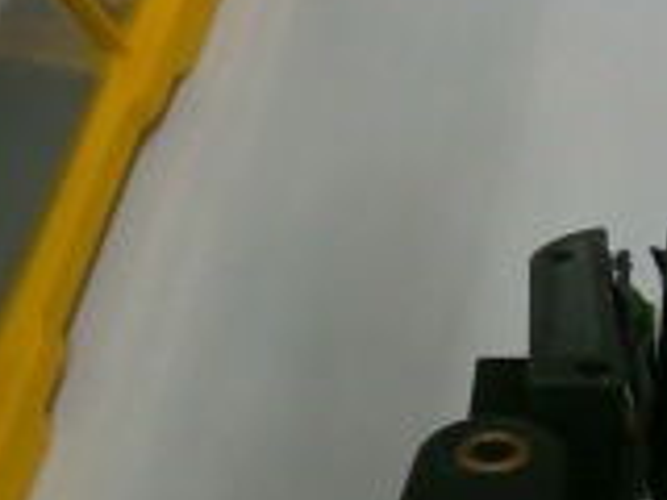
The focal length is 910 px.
[request] Tell me the distance between the camera and the surface at (343, 285). I need it in inches. Leave out the unit.
[reply] 12.3
[request] Tell me the distance between the camera and the surface at (456, 168). I need it in inches. Leave out the unit.
[reply] 12.6
[request] Tell me the distance between the camera and the surface at (306, 35). I need it in inches. Leave out the unit.
[reply] 14.2
